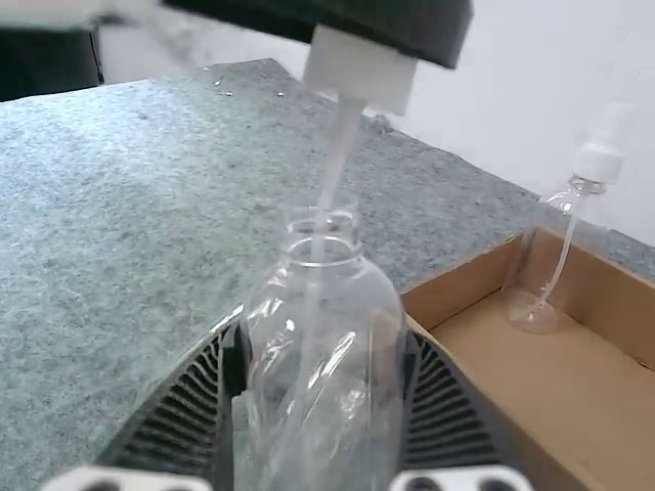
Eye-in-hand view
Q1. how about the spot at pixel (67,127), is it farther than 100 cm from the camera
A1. no

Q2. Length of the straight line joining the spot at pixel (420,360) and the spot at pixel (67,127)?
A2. approx 56 cm

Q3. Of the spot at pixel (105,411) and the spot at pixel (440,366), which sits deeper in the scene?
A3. That would be the spot at pixel (105,411).

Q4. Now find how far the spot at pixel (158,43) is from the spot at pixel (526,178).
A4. My estimate is 87 cm.

